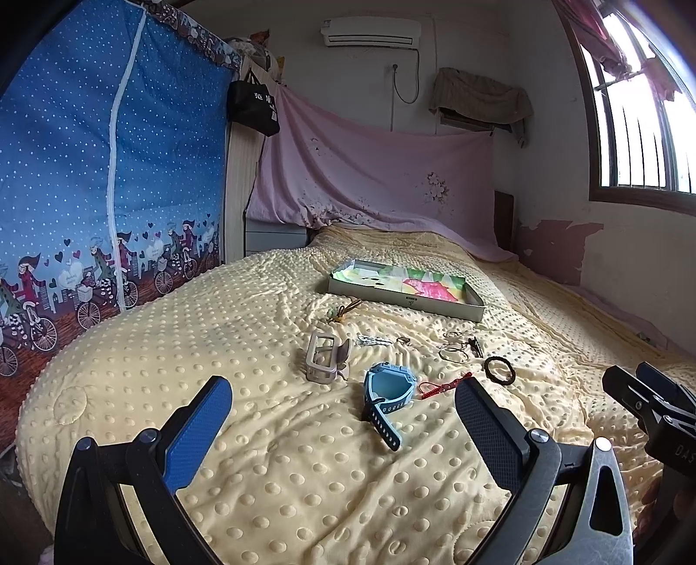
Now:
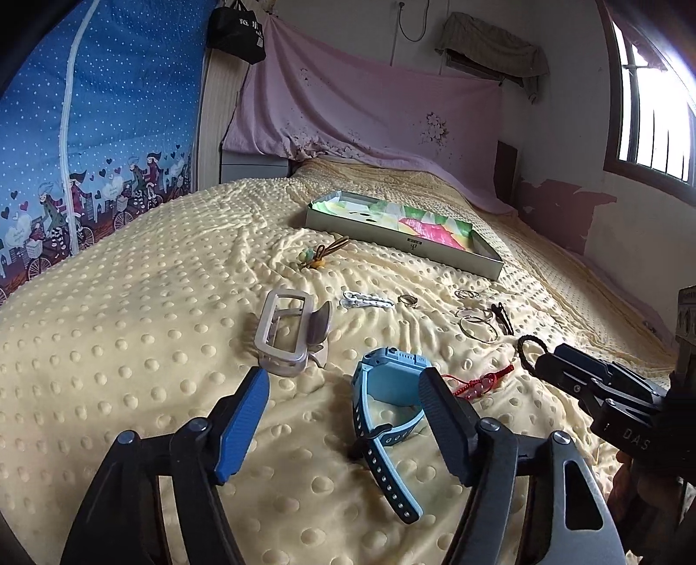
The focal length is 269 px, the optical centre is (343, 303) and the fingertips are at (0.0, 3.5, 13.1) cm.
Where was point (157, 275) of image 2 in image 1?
[225, 325]
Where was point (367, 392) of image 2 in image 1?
[372, 386]
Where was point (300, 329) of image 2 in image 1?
[332, 356]
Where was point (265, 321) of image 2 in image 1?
[311, 351]
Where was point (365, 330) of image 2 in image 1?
[373, 359]
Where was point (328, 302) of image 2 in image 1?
[348, 340]
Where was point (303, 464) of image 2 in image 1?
[336, 419]
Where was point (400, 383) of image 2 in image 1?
[392, 382]
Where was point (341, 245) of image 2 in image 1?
[356, 305]
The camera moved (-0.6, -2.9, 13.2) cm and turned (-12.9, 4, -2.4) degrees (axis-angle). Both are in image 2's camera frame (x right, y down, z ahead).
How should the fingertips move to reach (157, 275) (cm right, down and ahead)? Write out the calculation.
Same point in image 1: (225, 325)
Lens distortion: too large to triangulate
Estimated depth ~ 24.2 cm
Right of the camera ~ -20.4 cm
Down from the camera ~ -3.1 cm
Offset = (right, down, depth) - fingertips = (-20.4, -3.1, 24.2) - (0.0, 3.5, 13.1) = (-20.4, -6.6, 11.1) cm
Between the fingers? no
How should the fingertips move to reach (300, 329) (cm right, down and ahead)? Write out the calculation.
Same point in image 1: (332, 356)
Lens distortion: small
With the camera's turn undone = (332, 356) rotated by (12.9, -4, 2.4) degrees = (312, 294)
Parallax in y = 294 - 329 = -35 px
Pixels from centre = 294 - 303 = -9 px
Depth = (focal length * move down - pixels from centre * move ahead) / parallax = (269 * (-2.9) - (-9) * 13.2) / (-35) = (-780.1 - (-118.8)) / (-35) = -661.3 / (-35) = 18.9 cm
Right of the camera = (x - centre x) * depth / focal length = (300 - 343) * 18.9 / 269 = -3.0 cm
Down from the camera = (y - centre y) * depth / focal length = (329 - 303) * 18.9 / 269 = 1.8 cm
Offset = (right, down, depth) - fingertips = (-3.0, 1.8, 18.9) - (0.0, 3.5, 13.1) = (-3.0, -1.7, 5.8) cm
Between the fingers? no
